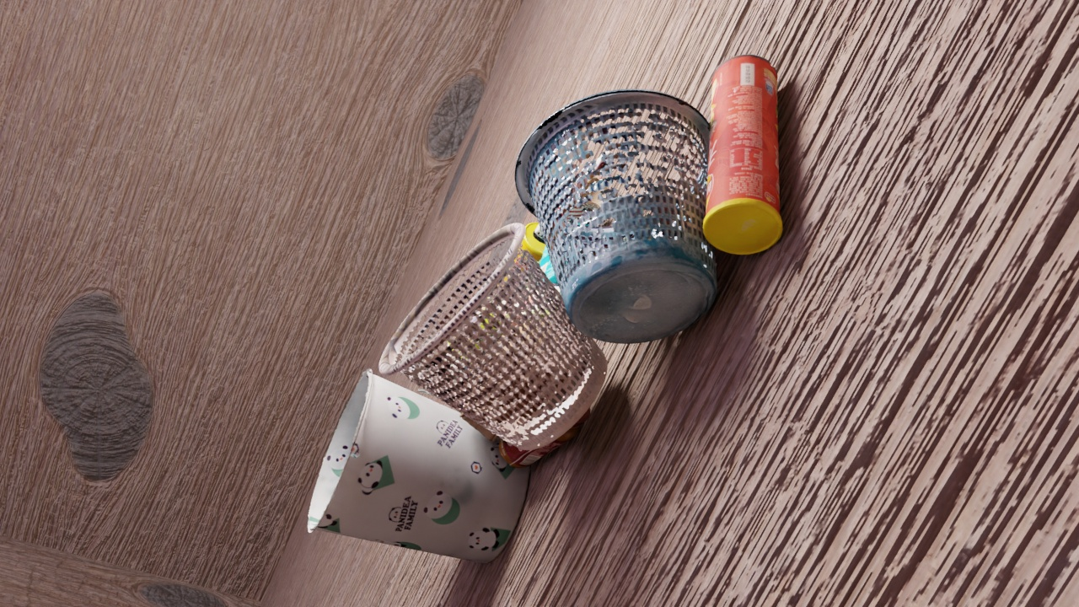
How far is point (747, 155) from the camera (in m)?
0.734
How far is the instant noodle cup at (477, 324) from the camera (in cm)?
137.7
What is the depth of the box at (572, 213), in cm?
121.6
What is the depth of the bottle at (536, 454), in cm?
99.8
